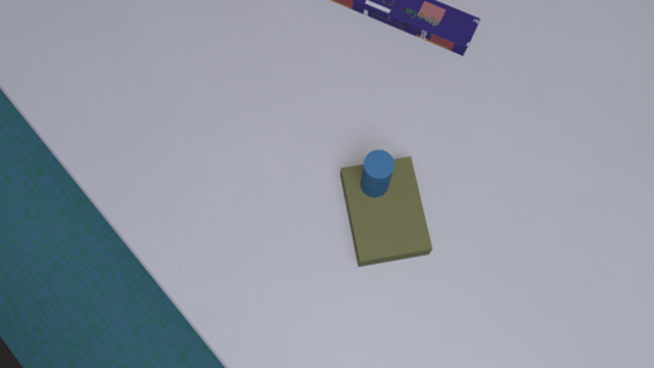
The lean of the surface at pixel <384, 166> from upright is 90 degrees.
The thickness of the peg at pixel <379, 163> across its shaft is 2.3 cm.
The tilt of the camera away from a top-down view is 19 degrees.
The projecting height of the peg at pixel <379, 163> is 4.6 cm.
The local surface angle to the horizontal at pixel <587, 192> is 0 degrees.
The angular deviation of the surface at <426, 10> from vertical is 90 degrees.
